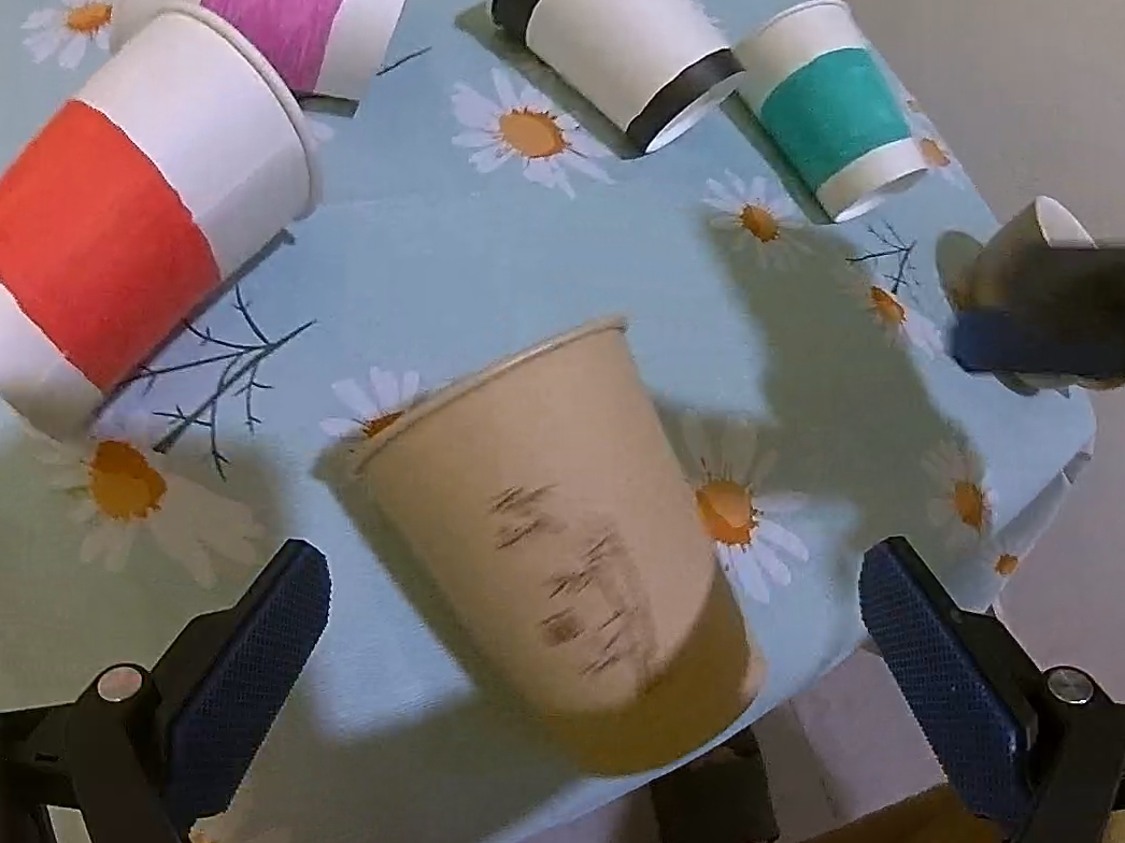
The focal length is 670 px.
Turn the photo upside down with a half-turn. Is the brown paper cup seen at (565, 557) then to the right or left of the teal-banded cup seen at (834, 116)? right
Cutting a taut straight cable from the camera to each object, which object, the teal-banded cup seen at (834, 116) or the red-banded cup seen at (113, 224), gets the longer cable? the teal-banded cup
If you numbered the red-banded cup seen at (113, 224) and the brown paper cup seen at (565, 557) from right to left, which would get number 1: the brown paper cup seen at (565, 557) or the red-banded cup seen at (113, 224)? the brown paper cup
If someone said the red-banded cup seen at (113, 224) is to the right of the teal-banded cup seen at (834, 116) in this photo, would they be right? no
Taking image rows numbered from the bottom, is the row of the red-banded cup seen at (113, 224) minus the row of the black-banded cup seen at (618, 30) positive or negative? negative
